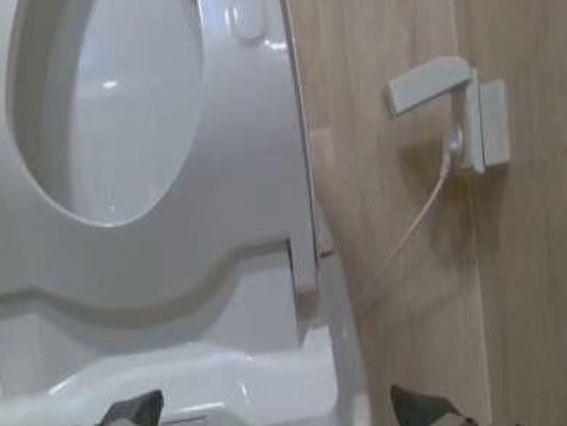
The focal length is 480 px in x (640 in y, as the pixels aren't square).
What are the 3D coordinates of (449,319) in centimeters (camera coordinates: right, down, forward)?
(25.8, 12.4, 74.7)

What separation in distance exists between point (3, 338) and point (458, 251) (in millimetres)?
640

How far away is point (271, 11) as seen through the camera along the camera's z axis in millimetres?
454

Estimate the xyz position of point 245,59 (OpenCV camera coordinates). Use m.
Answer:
(-0.037, -0.106, 0.448)

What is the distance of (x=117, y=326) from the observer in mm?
497

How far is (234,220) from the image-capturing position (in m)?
0.439

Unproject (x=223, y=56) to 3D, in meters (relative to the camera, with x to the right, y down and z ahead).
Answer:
(-0.058, -0.110, 0.453)

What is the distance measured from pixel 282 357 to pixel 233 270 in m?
0.077

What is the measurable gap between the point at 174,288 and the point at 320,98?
43.9 cm

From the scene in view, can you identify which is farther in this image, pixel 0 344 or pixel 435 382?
pixel 435 382

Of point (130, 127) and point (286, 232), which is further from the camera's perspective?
point (130, 127)

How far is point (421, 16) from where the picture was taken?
0.814 m

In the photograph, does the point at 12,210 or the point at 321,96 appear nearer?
the point at 12,210

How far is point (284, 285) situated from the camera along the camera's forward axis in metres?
0.433

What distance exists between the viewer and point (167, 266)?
462 millimetres

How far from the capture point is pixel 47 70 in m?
0.526

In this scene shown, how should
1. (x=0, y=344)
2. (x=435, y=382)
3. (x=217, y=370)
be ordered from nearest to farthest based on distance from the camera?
(x=217, y=370) < (x=0, y=344) < (x=435, y=382)

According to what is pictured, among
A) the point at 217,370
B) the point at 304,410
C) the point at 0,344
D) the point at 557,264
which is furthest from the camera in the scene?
the point at 557,264

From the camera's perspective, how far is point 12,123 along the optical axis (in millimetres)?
466

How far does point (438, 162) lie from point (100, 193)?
0.541 meters

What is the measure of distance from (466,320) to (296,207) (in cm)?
43.4

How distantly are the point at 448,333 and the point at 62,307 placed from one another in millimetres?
557

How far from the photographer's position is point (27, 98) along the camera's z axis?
1.633ft
